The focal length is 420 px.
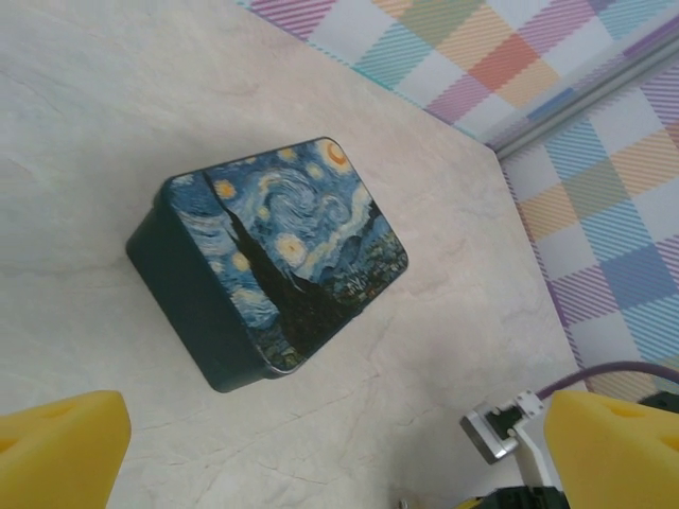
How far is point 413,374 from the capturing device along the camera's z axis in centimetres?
40.9

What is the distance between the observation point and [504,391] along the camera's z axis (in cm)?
50.5

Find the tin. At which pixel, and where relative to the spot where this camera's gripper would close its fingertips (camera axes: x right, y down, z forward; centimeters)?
(271, 260), offset (-3.8, -3.3, 15.9)

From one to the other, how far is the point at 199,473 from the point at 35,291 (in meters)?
0.142

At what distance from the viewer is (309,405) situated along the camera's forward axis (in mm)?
317

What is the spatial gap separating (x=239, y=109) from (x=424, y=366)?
0.315 metres

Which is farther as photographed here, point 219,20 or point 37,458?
point 219,20

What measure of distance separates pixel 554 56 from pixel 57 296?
777 millimetres

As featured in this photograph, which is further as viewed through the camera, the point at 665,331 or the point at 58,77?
the point at 665,331

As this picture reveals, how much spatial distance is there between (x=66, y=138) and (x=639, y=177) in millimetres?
835

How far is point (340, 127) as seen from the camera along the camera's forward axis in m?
0.506

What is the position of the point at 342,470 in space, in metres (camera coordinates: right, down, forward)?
(0.007, 0.162, 0.312)

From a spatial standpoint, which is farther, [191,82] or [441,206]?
[441,206]

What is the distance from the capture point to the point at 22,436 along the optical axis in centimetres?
6.9

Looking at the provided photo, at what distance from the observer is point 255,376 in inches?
9.31

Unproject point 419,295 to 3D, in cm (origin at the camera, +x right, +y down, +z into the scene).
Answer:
(9.7, 4.4, 47.1)

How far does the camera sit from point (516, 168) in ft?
2.903

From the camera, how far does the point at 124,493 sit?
220 millimetres
